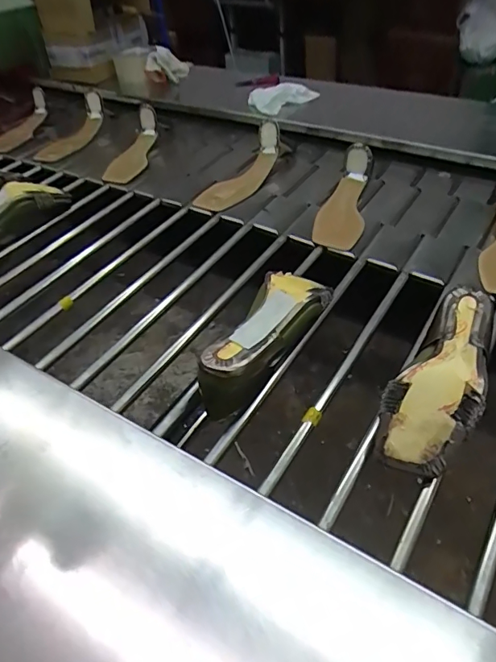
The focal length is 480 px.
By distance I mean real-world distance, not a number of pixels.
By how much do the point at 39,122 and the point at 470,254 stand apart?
0.972 meters

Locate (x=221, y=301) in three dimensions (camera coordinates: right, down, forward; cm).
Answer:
(-3.5, -4.0, 64.3)

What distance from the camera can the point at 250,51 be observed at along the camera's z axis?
2.512 m

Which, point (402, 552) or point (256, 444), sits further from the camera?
point (256, 444)

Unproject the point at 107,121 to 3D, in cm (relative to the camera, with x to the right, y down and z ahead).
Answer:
(-30.9, -46.1, 104.6)

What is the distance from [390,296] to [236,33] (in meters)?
2.307

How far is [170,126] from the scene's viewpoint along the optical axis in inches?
40.53

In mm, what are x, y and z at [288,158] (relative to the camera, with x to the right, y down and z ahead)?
(78, -333, 920)

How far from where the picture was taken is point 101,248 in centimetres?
75.5

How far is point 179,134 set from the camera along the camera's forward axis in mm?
1023

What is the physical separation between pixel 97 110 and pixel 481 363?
939mm

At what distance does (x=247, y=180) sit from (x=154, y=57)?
52.1 centimetres

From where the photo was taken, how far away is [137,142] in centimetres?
97.5

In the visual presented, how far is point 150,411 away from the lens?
2.462ft

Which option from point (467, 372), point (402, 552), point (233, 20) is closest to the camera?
point (402, 552)

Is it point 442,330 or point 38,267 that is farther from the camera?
point 38,267

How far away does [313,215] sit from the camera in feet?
2.542

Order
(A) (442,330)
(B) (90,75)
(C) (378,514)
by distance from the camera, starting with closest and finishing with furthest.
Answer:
(A) (442,330) → (C) (378,514) → (B) (90,75)

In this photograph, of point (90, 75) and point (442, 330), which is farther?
point (90, 75)

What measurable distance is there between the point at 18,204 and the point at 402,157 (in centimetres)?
65.9

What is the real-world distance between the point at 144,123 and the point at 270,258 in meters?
0.489

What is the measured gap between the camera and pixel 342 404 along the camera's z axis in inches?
28.49

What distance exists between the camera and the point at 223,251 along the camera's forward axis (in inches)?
28.10
